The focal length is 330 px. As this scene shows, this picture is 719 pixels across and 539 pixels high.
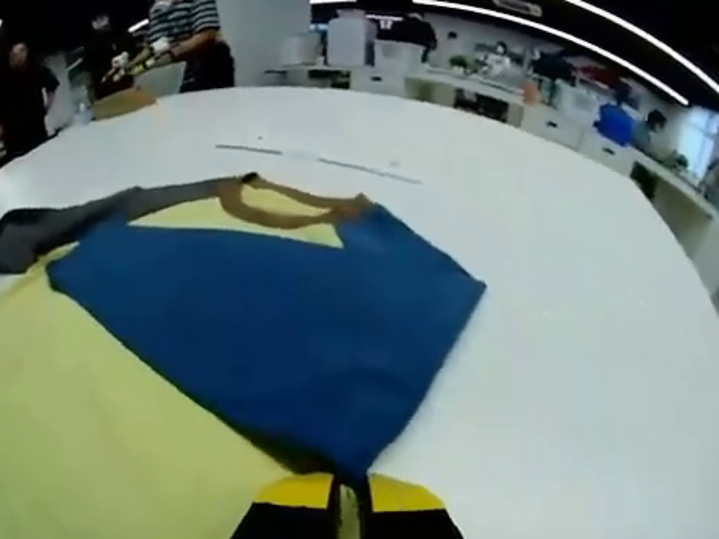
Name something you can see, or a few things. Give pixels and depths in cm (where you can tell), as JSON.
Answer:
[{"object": "table", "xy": [575, 357], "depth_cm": 16.5}, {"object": "thin line marking", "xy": [364, 169], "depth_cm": 35.0}, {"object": "blue sleeve", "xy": [281, 310], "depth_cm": 16.7}, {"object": "grey sleeve", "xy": [47, 233]}, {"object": "neckband", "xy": [281, 202], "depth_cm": 26.7}, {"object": "striped shirt", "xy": [188, 16]}]

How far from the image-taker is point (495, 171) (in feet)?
1.332

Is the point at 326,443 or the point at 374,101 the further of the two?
the point at 374,101

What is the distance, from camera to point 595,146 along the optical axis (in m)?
1.587

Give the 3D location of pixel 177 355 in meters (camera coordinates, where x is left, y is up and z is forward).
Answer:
(0.090, -0.040, 0.141)

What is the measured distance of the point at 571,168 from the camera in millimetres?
531

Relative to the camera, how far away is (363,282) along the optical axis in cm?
19.1

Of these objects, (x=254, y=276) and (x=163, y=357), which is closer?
(x=163, y=357)

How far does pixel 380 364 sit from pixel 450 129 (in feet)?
1.834

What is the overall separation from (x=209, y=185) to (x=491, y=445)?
0.320 m

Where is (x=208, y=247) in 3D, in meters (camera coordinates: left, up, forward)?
(0.102, 0.018, 0.208)

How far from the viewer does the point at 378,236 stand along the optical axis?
9.19 inches

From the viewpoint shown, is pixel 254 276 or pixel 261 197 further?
pixel 261 197

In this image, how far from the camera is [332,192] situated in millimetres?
296

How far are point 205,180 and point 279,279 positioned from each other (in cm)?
19.7

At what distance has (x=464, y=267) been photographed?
0.726ft

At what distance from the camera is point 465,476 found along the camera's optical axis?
0.362 feet

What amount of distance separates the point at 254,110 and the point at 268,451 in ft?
2.256
